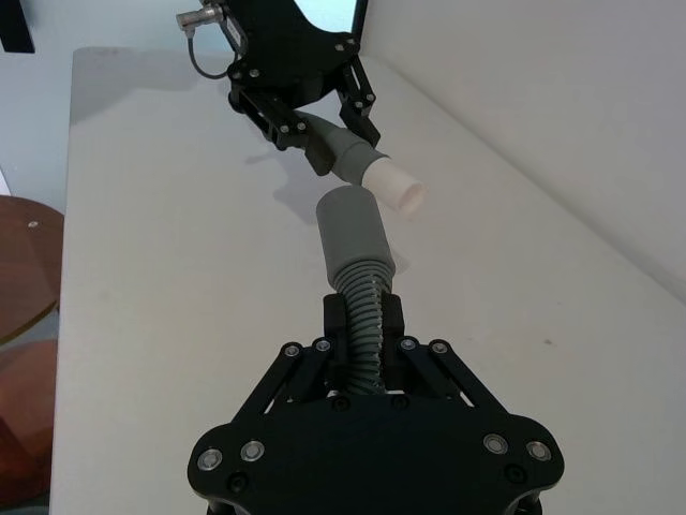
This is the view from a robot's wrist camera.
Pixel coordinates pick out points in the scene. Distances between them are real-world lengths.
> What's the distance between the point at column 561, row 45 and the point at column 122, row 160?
~17.9 inches
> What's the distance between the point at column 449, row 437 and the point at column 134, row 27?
~37.9 inches
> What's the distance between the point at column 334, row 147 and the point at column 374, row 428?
~6.5 inches
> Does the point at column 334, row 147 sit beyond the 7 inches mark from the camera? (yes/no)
yes
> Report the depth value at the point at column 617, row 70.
Looks like 14.7 inches.
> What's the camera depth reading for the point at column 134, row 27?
Its depth is about 31.9 inches.
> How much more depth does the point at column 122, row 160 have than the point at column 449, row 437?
12.0 inches farther.
